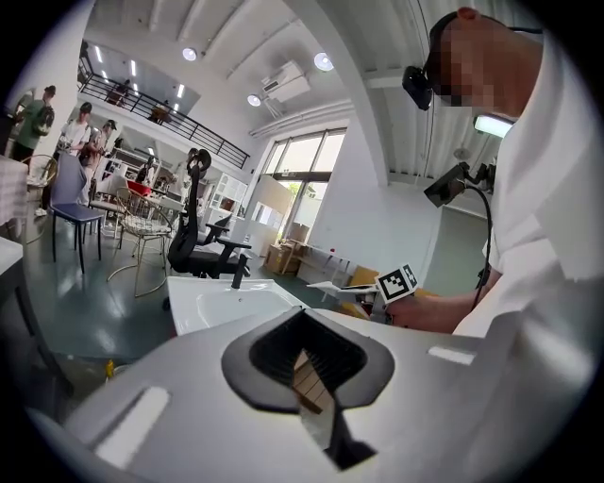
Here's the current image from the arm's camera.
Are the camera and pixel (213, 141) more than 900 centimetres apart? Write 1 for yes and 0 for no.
0
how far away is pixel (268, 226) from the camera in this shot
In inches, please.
142.0 inches.
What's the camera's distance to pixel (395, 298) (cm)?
25.7 centimetres.
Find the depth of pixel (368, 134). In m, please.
1.524 metres.
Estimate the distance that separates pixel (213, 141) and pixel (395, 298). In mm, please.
6887 millimetres.
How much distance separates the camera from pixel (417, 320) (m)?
0.252 metres.
